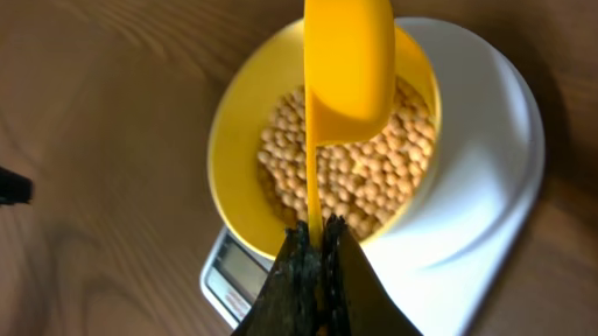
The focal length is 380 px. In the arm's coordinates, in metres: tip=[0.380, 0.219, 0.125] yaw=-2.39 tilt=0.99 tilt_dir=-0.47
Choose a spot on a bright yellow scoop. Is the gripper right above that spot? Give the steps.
Bright yellow scoop: pixel (350, 26)
Where the gripper would land: (417, 289)
Offset right in the image ≈ 0.017 m (as if seen from straight overhead; perspective puts the point's pixel left of the landing spot)
Offset up in the image ≈ 0.066 m
Image right, in the arm's axes = (cos(yaw), sin(yaw)) = (cos(-2.39), sin(-2.39)) = (-0.731, -0.683)
Image up, in the arm's axes = (-sin(yaw), cos(yaw)) = (0.683, -0.731)
Move = offset right × image right + offset up × image up = 0.017 × (-0.731, -0.683) + 0.066 × (0.683, -0.731) = (0.033, -0.060) m
New position = tip + move = (0.380, 0.219) + (0.033, -0.060) = (0.413, 0.159) m
Distance to move = √(0.033² + (-0.060)²) = 0.068 m
Lined up (within 0.02 m)? 0.068 ≥ 0.02, so no
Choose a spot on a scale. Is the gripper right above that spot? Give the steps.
Scale: pixel (437, 254)
Where the gripper would land: (417, 289)
Offset right in the image ≈ 0.014 m
Offset up in the image ≈ 0.014 m
Image right, in the arm's axes = (cos(yaw), sin(yaw)) = (cos(-2.39), sin(-2.39)) = (-0.731, -0.683)
Image up, in the arm's axes = (-sin(yaw), cos(yaw)) = (0.683, -0.731)
Move = offset right × image right + offset up × image up = 0.014 × (-0.731, -0.683) + 0.014 × (0.683, -0.731) = (-0.001, -0.020) m
New position = tip + move = (0.380, 0.219) + (-0.001, -0.020) = (0.379, 0.199) m
Distance to move = √((-0.001)² + (-0.020)²) = 0.02002 m
Lined up (within 0.02 m)? 0.02002 ≥ 0.02, so no
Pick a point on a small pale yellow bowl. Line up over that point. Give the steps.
Small pale yellow bowl: pixel (269, 75)
Where the gripper would land: (417, 289)
Offset right in the image ≈ -0.054 m
Offset up in the image ≈ 0.108 m
Image right, in the arm's axes = (cos(yaw), sin(yaw)) = (cos(-2.39), sin(-2.39)) = (-0.731, -0.683)
Image up, in the arm's axes = (-sin(yaw), cos(yaw)) = (0.683, -0.731)
Move = offset right × image right + offset up × image up = -0.054 × (-0.731, -0.683) + 0.108 × (0.683, -0.731) = (0.113, -0.042) m
New position = tip + move = (0.380, 0.219) + (0.113, -0.042) = (0.493, 0.177) m
Distance to move = √(0.113² + (-0.042)²) = 0.121 m
Lined up before moving (within 0.02 m)? 0.121 ≥ 0.02, so no
